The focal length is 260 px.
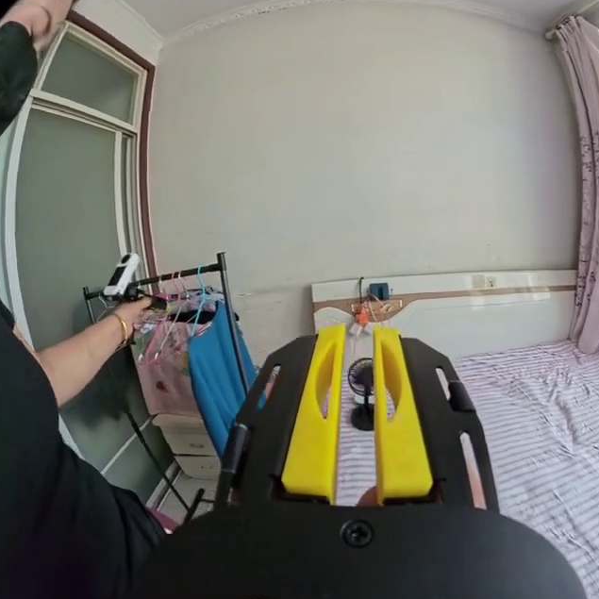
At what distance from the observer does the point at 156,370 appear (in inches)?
68.54

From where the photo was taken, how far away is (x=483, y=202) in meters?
1.507

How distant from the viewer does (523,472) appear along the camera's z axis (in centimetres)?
65.0

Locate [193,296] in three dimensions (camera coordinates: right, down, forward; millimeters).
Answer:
(-714, -29, 1743)

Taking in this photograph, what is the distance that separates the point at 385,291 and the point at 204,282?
1.337 meters

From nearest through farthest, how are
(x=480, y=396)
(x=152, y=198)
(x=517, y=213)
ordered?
1. (x=480, y=396)
2. (x=517, y=213)
3. (x=152, y=198)

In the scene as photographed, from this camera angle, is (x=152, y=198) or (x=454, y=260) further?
(x=152, y=198)

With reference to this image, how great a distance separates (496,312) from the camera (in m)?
1.524

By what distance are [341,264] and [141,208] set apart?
166.7cm

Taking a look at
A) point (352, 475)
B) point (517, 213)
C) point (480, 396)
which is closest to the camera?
point (352, 475)

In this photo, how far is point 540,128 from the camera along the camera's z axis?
125.3 centimetres

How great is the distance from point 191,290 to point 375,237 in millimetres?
1327

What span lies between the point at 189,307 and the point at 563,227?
2881mm

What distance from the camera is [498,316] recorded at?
152.1cm

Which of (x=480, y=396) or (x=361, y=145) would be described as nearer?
(x=480, y=396)

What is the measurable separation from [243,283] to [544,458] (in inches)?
83.27

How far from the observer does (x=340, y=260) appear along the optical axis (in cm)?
180.7

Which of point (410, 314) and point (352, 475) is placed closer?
point (352, 475)

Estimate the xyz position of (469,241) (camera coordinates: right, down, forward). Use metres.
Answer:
(1.169, -0.438, 1.580)

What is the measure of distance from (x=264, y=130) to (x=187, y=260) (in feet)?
3.663

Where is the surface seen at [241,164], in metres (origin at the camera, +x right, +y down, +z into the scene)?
(-0.453, -0.978, 1.822)

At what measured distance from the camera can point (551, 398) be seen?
94.8 centimetres

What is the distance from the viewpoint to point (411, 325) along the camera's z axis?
1.667 meters
